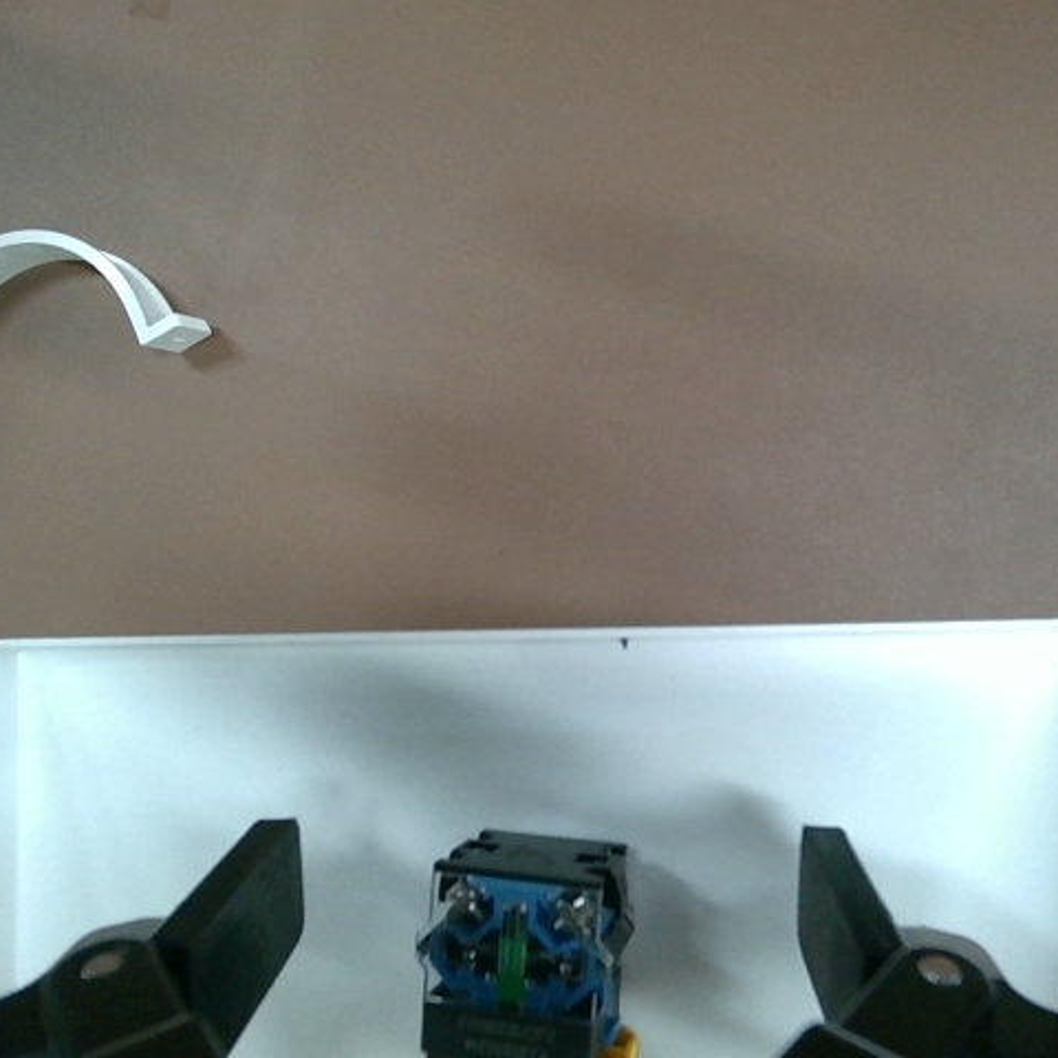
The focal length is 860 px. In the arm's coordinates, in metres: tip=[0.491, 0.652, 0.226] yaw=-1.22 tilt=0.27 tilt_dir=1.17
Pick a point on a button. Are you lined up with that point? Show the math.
Button: pixel (527, 951)
Going straight down, the gripper lands at: (587, 808)
Error right in the image ≈ -0.005 m
Error up in the image ≈ -0.019 m
Image right, in the arm's axes = (cos(yaw), sin(yaw)) = (cos(-1.22), sin(-1.22)) = (0.344, -0.939)
Image up, in the arm's axes = (-sin(yaw), cos(yaw)) = (0.939, 0.344)
Move = error right × image right + error up × image up = -0.005 × (0.344, -0.939) + (-0.019) × (0.939, 0.344) = (-0.020, -0.002) m
Goal = tip + move = (0.491, 0.652) + (-0.020, -0.002) = (0.471, 0.650) m
Distance to move = √((-0.020)² + (-0.002)²) = 0.02010 m
Lined up (within 0.02 m)? 0.02010 ≥ 0.02, so no
